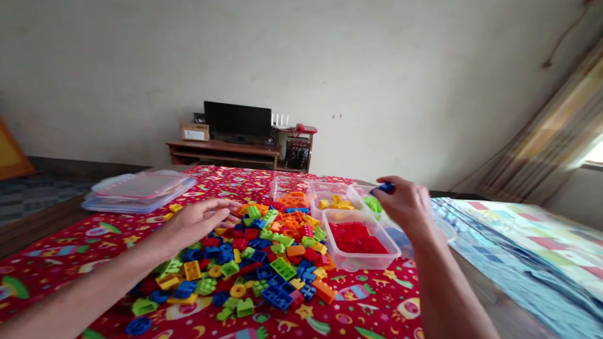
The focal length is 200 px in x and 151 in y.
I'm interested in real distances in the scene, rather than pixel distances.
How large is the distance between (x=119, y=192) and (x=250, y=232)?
0.350 metres

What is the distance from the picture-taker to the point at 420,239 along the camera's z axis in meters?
0.225

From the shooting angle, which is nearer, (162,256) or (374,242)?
(162,256)

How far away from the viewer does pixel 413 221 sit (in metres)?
0.241

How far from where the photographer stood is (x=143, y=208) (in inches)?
17.96

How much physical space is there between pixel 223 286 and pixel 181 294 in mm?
50

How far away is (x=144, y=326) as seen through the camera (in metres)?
0.202

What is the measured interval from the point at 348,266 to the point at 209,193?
458 mm

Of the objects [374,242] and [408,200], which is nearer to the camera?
[408,200]

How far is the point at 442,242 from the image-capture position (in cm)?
22.5

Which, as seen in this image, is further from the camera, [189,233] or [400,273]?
[400,273]

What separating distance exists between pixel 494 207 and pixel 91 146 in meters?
3.584

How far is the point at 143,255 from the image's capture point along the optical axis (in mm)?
195

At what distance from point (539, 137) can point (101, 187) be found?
114.74 inches

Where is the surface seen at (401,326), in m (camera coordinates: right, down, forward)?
(0.136, 0.281, 0.222)

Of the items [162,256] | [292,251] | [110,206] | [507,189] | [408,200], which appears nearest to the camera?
[162,256]

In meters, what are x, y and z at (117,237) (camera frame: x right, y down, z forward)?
(-0.341, 0.169, 0.364)

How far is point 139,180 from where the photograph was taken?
0.532 m

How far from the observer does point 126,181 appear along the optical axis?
51.3 centimetres

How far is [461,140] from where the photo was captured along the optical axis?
2.054 meters

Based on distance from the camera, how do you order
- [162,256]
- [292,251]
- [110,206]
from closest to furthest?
[162,256], [292,251], [110,206]

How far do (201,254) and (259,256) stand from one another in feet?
0.285

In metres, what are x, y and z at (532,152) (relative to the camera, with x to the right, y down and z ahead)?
(2.196, -0.214, 1.882)
